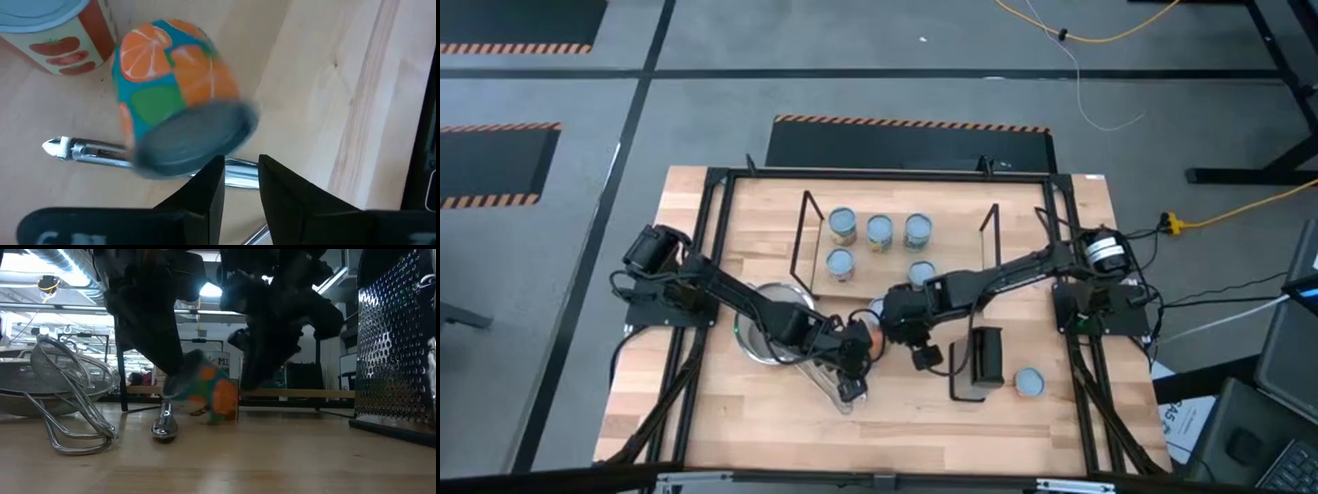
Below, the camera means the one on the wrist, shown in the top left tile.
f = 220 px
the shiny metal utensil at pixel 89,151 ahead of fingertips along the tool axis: 2.2 cm.
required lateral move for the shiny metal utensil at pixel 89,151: Left.
